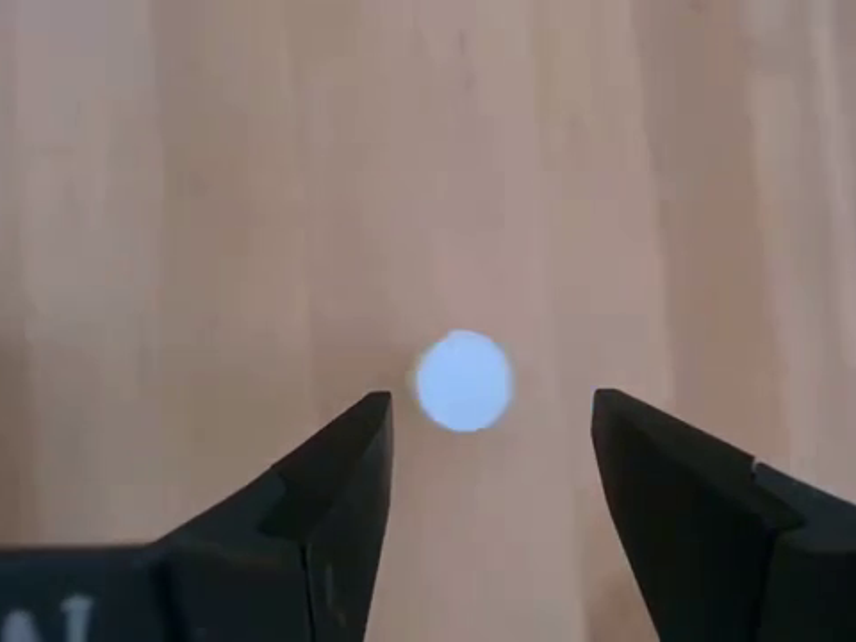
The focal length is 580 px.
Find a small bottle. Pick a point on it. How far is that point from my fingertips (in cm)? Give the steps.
Where the fingertips would meet: pixel (503, 416), depth ≈ 10.9 cm
Small bottle: pixel (462, 382), depth ≈ 15.6 cm
Ahead = object depth − fingertip depth = 15.6 − 10.9 = 4.7 cm
Right of the fingertips ≈ -0.6 cm
Down from the fingertips ≈ -0.1 cm
Distance = √(ahead² + right² + down²) = √(4.7² + (-0.6)² + (-0.1)²) = 4.7 cm
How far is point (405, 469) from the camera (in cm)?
21.4
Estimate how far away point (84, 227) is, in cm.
20.3
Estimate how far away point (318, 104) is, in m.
0.217
